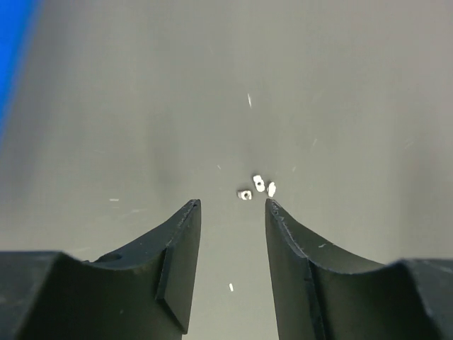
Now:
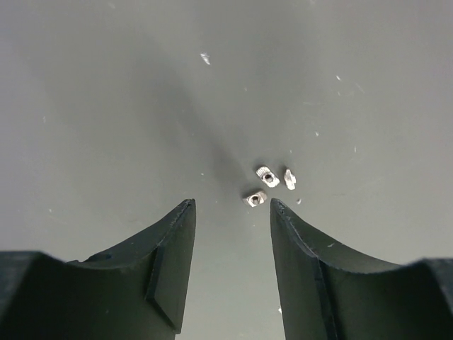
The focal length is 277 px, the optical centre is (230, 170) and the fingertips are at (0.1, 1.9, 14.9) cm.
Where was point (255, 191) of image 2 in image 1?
[247, 190]
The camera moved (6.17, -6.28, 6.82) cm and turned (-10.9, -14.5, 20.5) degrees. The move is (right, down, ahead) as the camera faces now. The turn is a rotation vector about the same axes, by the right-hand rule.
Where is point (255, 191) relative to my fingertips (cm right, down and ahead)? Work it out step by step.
Same point in image 1: (247, 190)
Lens distortion: small
Corrected for the turn = (247, 190) rotated by (10.9, 14.5, -20.5) degrees = (316, 117)
Disparity in y = 117 − 191 = -74 px
Pixels from centre = 117 − 170 = -53 px
Depth = (focal length × move down − pixels from centre × move ahead) / disparity = (277 × (-6.28) − (-53) × 6.82) / (-74) = (-1739.56 − (-361.46)) / (-74) = -1378.1 / (-74) = 18.6 cm
Right of the camera = (x − centre x) × depth / focal length = (255 − 230) × 18.6 / 277 = 1.7 cm
Down from the camera = (y − centre y) × depth / focal length = (191 − 170) × 18.6 / 277 = 1.4 cm
Offset = (right, down, depth) − fingertips = (1.7, 1.4, 18.6) − (0.1, 1.9, 14.9) = (1.6, -0.5, 3.7) cm
Between the fingers? no
